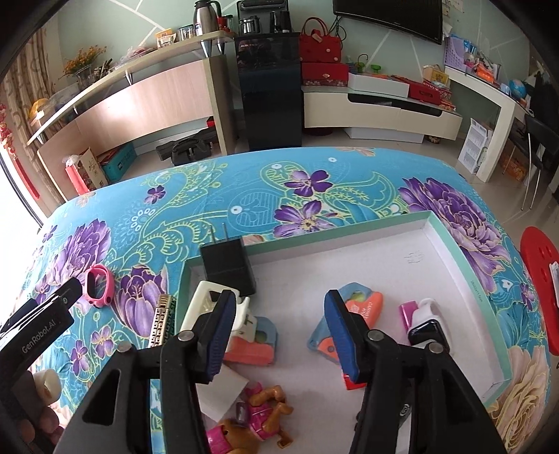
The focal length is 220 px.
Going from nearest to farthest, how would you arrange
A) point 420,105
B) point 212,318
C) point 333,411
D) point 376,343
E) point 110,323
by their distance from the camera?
point 376,343 < point 212,318 < point 333,411 < point 110,323 < point 420,105

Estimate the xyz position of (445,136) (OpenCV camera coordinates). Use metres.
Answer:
(1.330, -0.828, 1.160)

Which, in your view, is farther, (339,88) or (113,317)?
(339,88)

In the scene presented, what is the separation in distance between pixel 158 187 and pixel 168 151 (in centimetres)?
96.3

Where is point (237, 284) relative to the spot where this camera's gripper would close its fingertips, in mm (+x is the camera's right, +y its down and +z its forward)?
(-36, 2, 50)

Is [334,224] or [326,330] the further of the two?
[334,224]

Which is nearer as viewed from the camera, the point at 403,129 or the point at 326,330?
the point at 326,330

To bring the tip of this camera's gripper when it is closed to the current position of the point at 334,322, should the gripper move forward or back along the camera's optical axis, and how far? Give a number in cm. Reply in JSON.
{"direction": "back", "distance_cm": 3.5}

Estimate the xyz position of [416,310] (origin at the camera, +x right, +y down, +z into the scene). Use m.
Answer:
(0.121, 0.062, 0.153)

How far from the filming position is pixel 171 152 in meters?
1.062

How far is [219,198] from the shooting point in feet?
0.946

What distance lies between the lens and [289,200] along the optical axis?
27.8 centimetres

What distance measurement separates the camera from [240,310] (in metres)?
0.139

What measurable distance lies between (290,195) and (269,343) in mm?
194

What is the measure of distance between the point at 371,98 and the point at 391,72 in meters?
0.508

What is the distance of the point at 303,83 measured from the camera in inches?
41.76

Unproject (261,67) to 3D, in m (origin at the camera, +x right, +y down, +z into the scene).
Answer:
(-0.087, -0.873, 0.822)

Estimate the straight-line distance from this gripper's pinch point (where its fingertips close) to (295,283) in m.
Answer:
0.078

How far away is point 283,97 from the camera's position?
968 mm

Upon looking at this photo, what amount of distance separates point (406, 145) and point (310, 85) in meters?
0.803

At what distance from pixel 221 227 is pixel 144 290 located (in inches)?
4.93

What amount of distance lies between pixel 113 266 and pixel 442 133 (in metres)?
1.952

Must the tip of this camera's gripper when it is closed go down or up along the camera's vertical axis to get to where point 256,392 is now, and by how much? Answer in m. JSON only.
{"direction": "down", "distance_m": 0.078}

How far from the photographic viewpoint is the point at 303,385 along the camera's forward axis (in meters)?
0.144

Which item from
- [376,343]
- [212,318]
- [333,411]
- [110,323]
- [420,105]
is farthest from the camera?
[420,105]

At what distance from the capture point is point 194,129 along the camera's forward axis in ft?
4.413

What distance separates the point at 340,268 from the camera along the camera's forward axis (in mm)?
211
